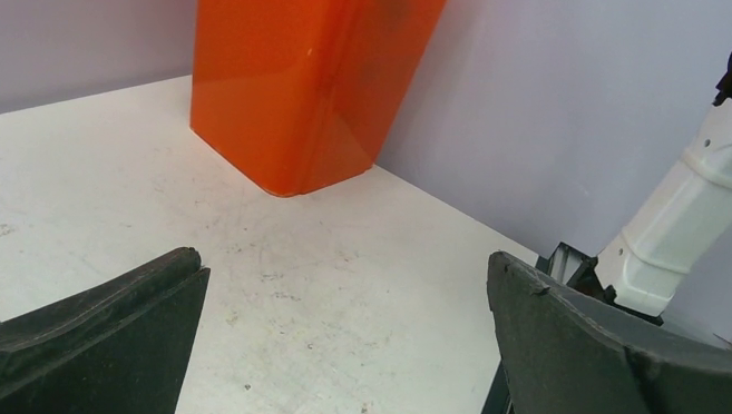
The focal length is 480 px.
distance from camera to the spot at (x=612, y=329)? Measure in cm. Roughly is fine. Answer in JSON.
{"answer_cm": 8}
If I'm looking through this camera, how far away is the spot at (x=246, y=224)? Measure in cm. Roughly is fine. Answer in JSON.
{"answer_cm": 60}
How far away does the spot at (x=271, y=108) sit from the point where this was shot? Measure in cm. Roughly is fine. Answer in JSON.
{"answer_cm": 61}
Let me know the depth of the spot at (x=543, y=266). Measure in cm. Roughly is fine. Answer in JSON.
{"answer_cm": 75}
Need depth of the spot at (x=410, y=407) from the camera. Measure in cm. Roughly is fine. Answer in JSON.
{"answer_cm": 46}
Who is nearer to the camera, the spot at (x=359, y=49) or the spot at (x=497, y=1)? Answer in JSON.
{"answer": "spot at (x=359, y=49)"}
